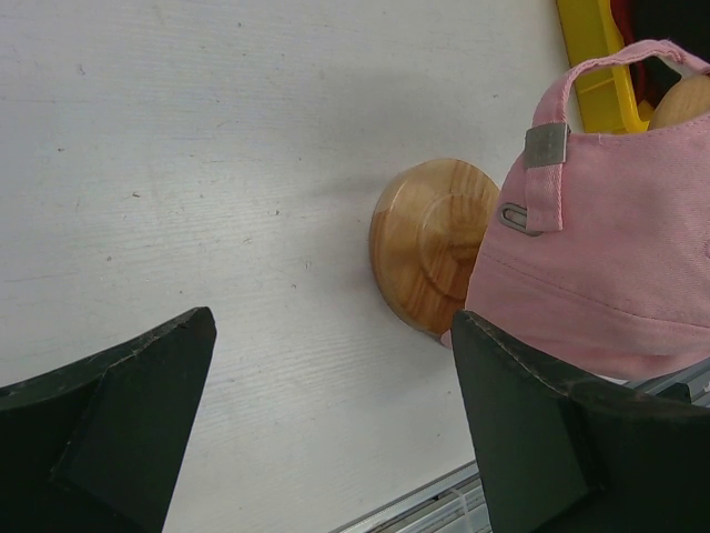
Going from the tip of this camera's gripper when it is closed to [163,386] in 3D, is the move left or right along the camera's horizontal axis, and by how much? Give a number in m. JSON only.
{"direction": "left", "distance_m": 0.041}

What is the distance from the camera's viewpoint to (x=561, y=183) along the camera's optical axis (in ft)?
0.655

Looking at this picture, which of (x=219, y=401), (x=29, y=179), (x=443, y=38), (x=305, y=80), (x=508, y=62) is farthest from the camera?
(x=508, y=62)

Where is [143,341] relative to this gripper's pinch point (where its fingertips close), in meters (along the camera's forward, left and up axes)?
(-0.040, 0.046, -0.001)

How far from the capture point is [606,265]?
0.630ft

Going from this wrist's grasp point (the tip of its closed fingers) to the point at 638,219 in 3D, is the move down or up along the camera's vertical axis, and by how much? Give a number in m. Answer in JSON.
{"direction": "up", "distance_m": 0.039}

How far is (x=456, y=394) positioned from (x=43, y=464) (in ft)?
1.202

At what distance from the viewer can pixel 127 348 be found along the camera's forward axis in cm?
10.5

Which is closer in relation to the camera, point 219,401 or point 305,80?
point 219,401

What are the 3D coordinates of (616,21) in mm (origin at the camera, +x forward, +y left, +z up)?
(430, -269, 249)

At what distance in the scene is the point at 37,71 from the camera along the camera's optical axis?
0.253 metres

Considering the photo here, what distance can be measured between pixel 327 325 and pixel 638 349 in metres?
0.202

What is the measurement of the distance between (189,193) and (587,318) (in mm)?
246

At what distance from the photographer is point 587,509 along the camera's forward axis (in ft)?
0.227

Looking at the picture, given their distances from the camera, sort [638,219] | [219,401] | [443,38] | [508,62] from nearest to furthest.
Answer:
[638,219] → [219,401] → [443,38] → [508,62]

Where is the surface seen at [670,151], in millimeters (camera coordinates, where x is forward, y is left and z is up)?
(179, -135, 50)

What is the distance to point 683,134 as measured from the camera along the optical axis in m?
0.178

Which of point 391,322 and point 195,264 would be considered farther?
point 391,322

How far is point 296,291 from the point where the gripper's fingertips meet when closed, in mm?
178

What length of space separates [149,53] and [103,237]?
0.407ft

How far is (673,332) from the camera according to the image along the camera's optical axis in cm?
18.9

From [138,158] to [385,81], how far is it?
0.212m

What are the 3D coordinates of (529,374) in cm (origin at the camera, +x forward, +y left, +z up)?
(8.8, -3.7, -2.1)

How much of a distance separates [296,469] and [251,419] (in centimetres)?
5.3

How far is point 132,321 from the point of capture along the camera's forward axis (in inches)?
10.65

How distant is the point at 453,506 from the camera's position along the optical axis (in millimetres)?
385
